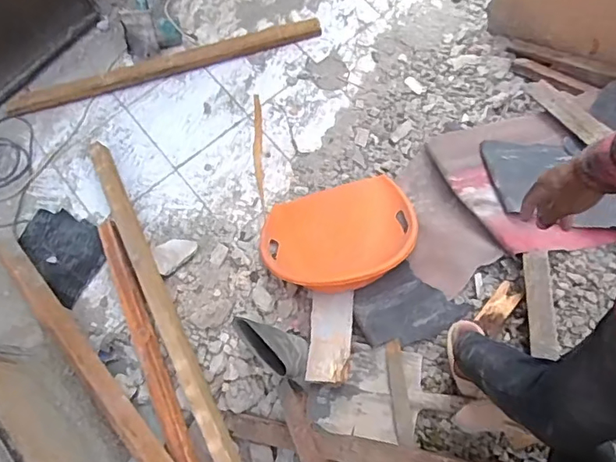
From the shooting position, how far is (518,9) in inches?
63.73

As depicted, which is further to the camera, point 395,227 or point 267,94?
point 267,94

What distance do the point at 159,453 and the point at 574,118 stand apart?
1418 mm

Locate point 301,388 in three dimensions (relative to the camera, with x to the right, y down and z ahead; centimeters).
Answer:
(-1.8, 43.1, 139.5)

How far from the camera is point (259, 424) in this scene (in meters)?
1.415

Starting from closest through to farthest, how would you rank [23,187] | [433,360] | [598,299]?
[598,299] < [433,360] < [23,187]

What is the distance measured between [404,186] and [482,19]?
79.3 cm

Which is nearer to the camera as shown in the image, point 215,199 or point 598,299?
point 598,299

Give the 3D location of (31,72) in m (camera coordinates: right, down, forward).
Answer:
(-1.034, -0.594, 1.904)

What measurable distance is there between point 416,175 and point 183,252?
0.763 metres

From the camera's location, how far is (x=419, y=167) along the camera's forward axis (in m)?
1.558

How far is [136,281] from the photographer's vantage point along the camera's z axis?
154.9cm

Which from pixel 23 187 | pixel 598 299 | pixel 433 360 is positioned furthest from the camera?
pixel 23 187

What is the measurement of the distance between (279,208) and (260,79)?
1.801 ft

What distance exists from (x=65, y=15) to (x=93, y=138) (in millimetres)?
461

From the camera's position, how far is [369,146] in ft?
5.616

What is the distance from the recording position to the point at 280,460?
142.5 centimetres

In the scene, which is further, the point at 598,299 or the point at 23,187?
the point at 23,187

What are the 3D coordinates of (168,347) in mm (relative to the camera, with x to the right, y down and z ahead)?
(-392, 326, 1425)

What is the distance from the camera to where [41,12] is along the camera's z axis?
1.794 m

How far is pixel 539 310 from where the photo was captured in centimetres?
121.3

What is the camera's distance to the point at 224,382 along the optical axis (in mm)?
1451

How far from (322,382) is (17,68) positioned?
1.581 metres
